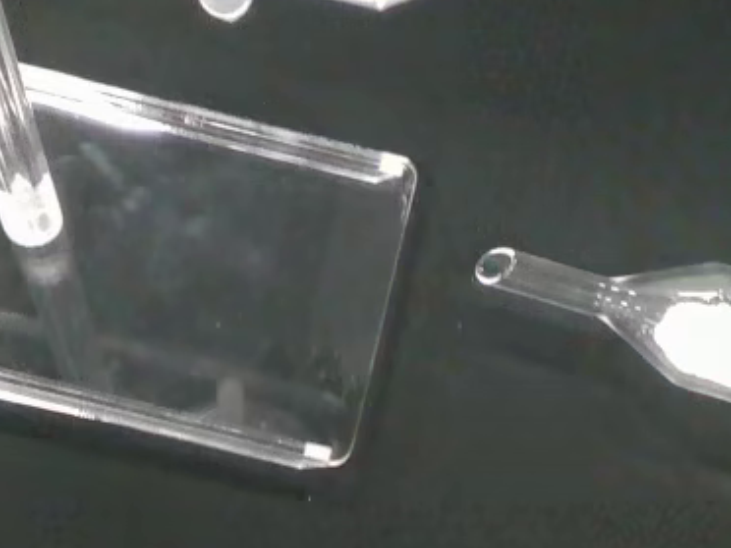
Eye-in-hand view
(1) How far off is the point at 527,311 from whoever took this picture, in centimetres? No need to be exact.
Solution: 34 cm
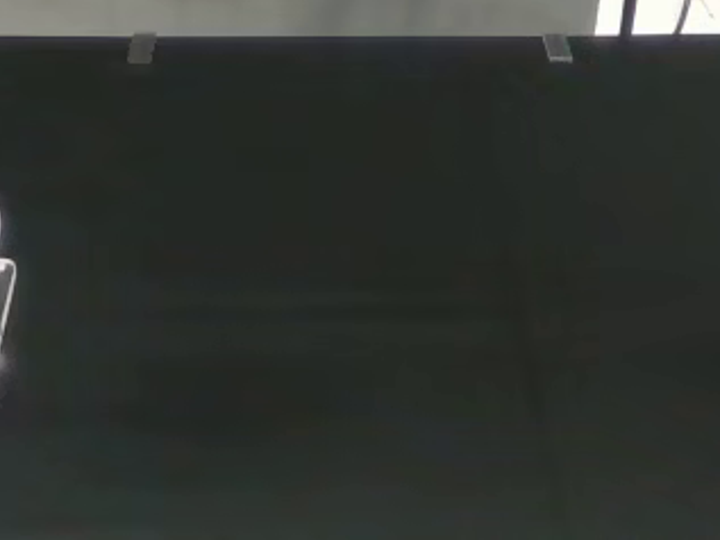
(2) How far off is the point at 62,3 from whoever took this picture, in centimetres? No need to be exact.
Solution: 147 cm
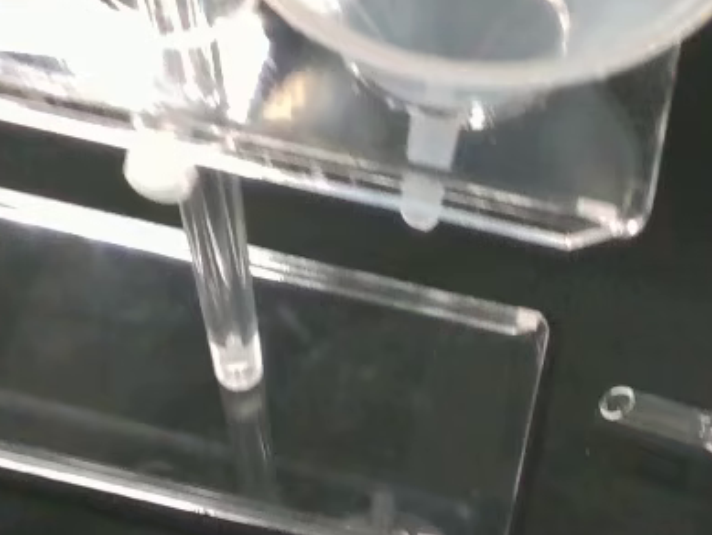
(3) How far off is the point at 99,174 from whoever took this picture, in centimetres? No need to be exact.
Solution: 42 cm
